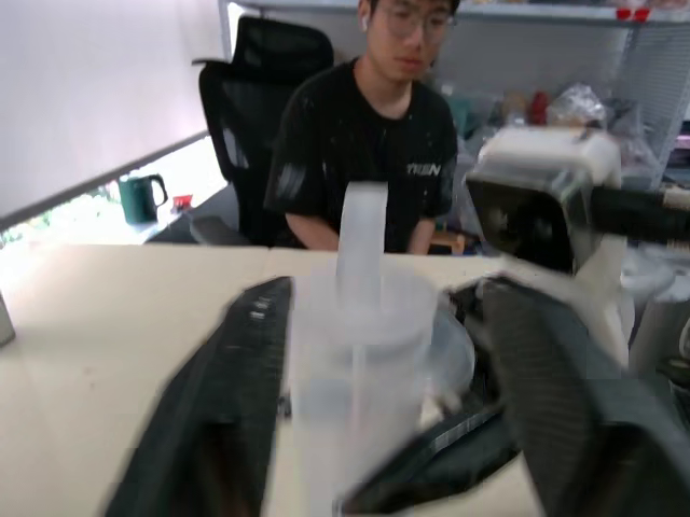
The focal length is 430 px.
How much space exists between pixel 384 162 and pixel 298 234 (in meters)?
0.239

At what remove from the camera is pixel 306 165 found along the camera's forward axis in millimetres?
869

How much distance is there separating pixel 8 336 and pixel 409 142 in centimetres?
75.8

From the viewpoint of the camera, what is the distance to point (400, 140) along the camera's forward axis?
0.905m

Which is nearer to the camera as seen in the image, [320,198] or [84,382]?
[84,382]

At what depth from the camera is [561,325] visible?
0.077m

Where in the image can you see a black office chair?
[264, 75]

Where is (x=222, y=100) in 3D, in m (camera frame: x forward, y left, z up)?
(1.113, 0.324, 0.424)

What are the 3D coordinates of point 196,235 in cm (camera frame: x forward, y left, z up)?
(94.6, 33.2, 5.8)

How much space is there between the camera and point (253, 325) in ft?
0.257

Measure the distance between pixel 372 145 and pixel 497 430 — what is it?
0.828 meters

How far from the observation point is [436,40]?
31.21 inches

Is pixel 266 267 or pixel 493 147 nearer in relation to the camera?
pixel 493 147

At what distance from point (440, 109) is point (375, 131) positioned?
0.174 meters

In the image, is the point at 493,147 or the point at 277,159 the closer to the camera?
the point at 493,147

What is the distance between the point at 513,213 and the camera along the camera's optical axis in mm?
142

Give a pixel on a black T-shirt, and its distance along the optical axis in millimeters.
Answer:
(366, 151), 889 millimeters

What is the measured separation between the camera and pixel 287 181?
2.862ft

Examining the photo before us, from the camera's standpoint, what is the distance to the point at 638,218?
12.2cm
